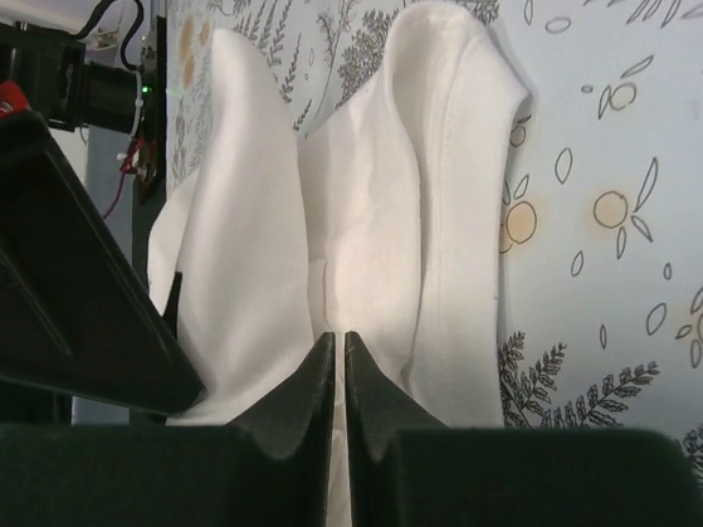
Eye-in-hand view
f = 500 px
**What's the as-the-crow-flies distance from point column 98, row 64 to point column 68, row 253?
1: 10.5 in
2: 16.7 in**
2

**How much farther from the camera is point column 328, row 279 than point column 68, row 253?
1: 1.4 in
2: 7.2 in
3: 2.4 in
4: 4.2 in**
3

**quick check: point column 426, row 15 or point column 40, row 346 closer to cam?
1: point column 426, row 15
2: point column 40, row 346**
2

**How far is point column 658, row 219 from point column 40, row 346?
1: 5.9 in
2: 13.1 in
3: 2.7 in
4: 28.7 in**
1

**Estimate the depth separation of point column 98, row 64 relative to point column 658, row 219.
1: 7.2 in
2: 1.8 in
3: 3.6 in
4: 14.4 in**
4

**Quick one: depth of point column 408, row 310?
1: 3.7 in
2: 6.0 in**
2

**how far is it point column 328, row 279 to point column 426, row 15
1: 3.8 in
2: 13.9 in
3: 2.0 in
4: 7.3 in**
1

